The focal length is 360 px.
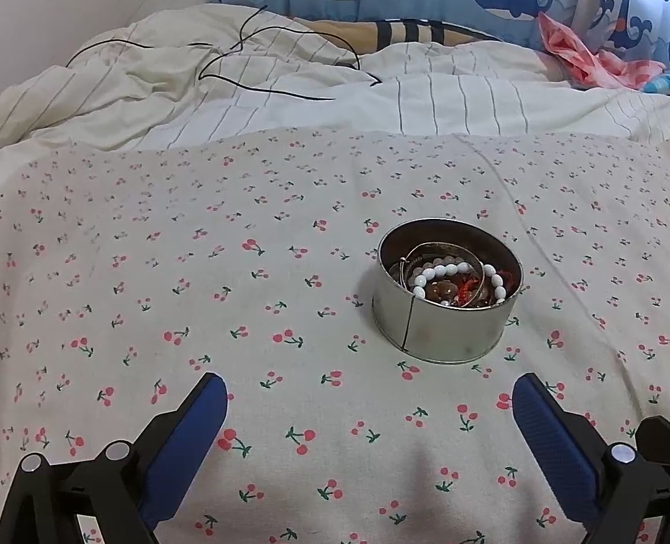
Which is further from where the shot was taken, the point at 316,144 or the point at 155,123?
the point at 155,123

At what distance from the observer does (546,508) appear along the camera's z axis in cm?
13.0

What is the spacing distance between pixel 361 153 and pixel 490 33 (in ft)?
2.561

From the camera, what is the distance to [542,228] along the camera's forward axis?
0.979ft

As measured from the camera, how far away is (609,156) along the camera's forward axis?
1.306 feet

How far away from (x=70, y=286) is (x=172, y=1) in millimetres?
885

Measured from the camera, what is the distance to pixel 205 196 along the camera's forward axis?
35.1cm

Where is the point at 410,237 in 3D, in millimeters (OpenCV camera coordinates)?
(54, -25, 253)

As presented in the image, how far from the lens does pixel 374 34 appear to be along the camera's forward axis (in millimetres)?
752

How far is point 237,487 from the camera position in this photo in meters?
0.152

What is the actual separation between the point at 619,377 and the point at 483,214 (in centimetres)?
20.0

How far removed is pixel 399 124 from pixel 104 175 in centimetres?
43.2

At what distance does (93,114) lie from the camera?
46.9 cm

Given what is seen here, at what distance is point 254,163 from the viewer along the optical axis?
1.318ft

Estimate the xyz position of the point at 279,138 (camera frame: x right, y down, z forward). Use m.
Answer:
(-0.075, -0.176, 0.444)

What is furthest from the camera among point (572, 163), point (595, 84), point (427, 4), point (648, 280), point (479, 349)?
point (427, 4)

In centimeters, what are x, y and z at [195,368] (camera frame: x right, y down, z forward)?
(-8.7, 5.8, 20.2)

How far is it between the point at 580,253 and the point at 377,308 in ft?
0.666

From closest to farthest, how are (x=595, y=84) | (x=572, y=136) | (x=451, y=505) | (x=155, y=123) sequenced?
(x=451, y=505) < (x=572, y=136) < (x=155, y=123) < (x=595, y=84)

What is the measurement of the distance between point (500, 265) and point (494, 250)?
0.49 inches

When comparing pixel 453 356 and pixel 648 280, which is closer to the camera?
pixel 453 356

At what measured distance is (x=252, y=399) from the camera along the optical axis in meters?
0.188

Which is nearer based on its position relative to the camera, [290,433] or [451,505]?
[451,505]
